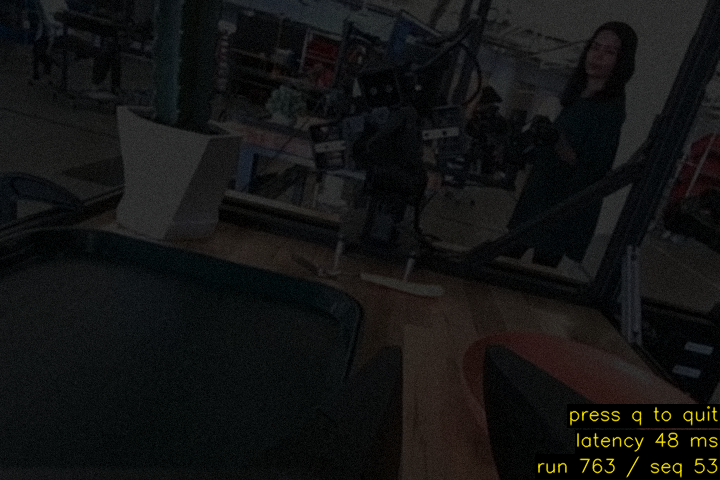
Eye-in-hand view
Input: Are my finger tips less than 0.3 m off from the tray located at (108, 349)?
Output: No.
